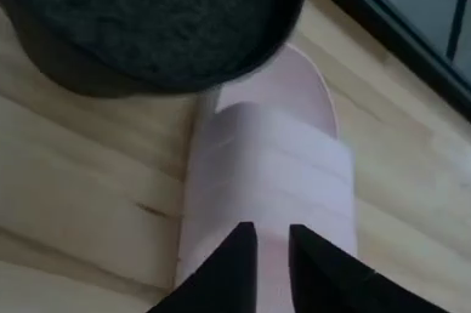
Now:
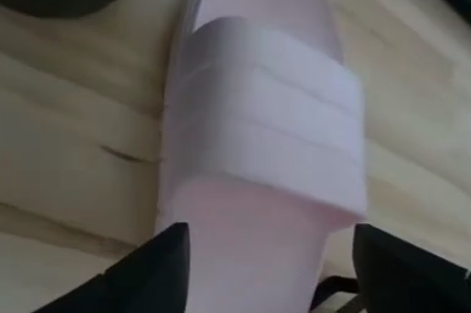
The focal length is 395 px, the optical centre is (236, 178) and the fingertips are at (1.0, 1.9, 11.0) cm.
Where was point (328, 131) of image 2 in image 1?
[325, 194]
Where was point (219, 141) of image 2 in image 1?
[238, 203]
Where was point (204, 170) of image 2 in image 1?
[226, 227]
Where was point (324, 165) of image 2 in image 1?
[322, 222]
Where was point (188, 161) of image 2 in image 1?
[211, 218]
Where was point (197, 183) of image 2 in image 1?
[217, 236]
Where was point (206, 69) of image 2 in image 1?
[227, 144]
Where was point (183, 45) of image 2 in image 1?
[207, 122]
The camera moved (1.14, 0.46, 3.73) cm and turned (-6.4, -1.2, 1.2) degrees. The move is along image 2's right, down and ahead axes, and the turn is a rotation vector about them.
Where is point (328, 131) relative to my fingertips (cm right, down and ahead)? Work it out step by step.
Same point in image 1: (325, 194)
Lens distortion: small
Without the rotation = (325, 194) rotated by (6.4, 1.2, -1.2) degrees = (334, 148)
Disparity in y = 148 - 131 = 17 px
Pixels from centre = 148 - 178 = -30 px
Depth = (focal length * move down - pixels from centre * move ahead) / disparity = (395 * 0.46 - (-30) * 3.73) / 17 = (181.7 - (-111.9)) / 17 = 293.6 / 17 = 17.3 cm
Right of the camera = (x - centre x) * depth / focal length = (328 - 236) * 17.3 / 395 = 4.0 cm
Down from the camera = (y - centre y) * depth / focal length = (131 - 178) * 17.3 / 395 = -2.1 cm
Offset = (right, down, depth) - fingertips = (4.0, -2.1, 17.3) - (1.0, 1.9, 11.0) = (3.0, -4.0, 6.3) cm
Would closing now pinch that exact spot? no
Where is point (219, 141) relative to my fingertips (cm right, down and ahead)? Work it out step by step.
Same point in image 1: (238, 203)
Lens distortion: small
Without the rotation = (238, 203) rotated by (6.4, 1.2, -1.2) degrees = (246, 159)
Disparity in x = 246 - 219 = 27 px
Pixels from centre = 246 - 236 = 10 px
Depth = (focal length * move right - pixels from centre * move ahead) / disparity = (395 * 1.14 - 10 * 3.73) / 27 = (450.3 - 37.3) / 27 = 413 / 27 = 15.3 cm
Right of the camera = (x - centre x) * depth / focal length = (219 - 236) * 15.3 / 395 = -0.7 cm
Down from the camera = (y - centre y) * depth / focal length = (141 - 178) * 15.3 / 395 = -1.4 cm
Offset = (right, down, depth) - fingertips = (-0.7, -1.4, 15.3) - (1.0, 1.9, 11.0) = (-1.7, -3.3, 4.3) cm
Would closing now pinch that exact spot? no
